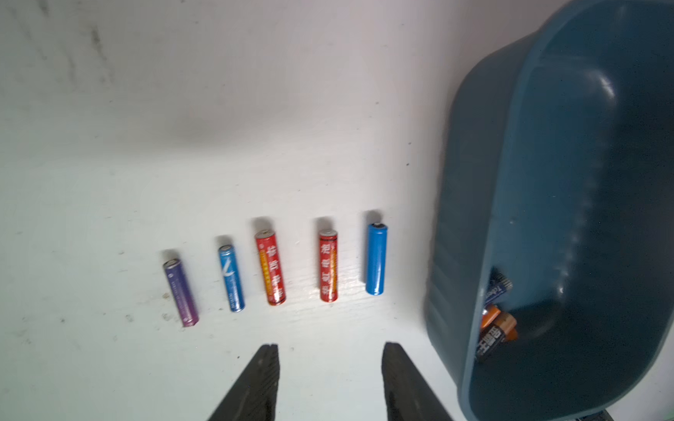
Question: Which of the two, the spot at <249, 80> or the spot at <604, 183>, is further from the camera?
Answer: the spot at <604, 183>

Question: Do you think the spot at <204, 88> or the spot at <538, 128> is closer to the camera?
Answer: the spot at <204, 88>

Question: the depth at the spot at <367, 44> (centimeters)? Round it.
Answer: 16 centimeters

